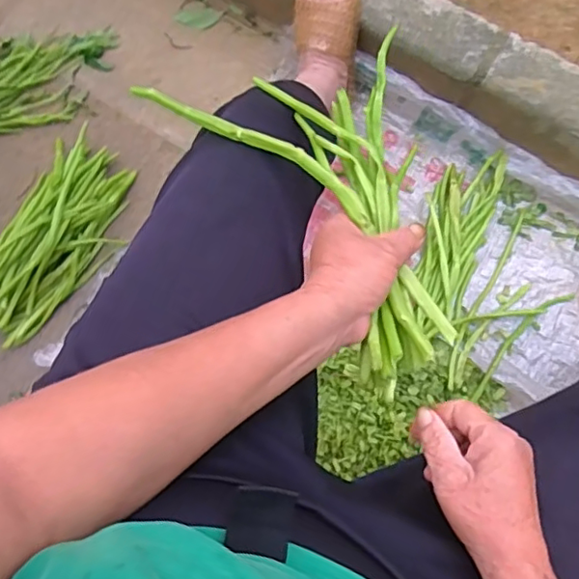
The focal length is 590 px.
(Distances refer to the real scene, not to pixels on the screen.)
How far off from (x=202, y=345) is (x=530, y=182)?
0.662m

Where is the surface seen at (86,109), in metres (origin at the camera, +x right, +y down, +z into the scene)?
(-0.300, -0.265, 0.877)

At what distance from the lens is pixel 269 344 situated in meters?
0.353

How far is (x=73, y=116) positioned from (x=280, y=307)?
0.652m

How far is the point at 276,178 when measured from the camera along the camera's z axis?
17.91 inches

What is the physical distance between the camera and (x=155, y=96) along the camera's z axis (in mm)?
451

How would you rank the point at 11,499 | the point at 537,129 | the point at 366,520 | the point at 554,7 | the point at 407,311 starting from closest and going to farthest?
the point at 11,499 → the point at 366,520 → the point at 407,311 → the point at 537,129 → the point at 554,7

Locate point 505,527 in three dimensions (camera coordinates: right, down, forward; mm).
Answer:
(128, 141, 353)

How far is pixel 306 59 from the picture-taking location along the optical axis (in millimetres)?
811

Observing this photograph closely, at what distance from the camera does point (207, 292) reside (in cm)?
43.7

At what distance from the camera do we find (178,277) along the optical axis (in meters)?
0.429

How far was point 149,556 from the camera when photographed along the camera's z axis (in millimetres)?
251

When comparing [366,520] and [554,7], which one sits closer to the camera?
[366,520]

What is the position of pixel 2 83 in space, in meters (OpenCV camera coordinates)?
(-0.420, -0.301, 0.870)

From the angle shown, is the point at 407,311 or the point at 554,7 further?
the point at 554,7

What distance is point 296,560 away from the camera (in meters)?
0.299

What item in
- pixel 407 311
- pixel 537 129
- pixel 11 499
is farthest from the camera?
pixel 537 129

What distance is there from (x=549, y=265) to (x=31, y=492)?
75.2 cm

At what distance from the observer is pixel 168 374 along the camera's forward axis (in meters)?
0.323

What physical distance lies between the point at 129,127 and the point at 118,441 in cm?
67.6

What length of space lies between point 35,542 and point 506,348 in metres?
0.675

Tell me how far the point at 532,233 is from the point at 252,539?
69.1 cm

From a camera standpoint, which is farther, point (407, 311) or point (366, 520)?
point (407, 311)
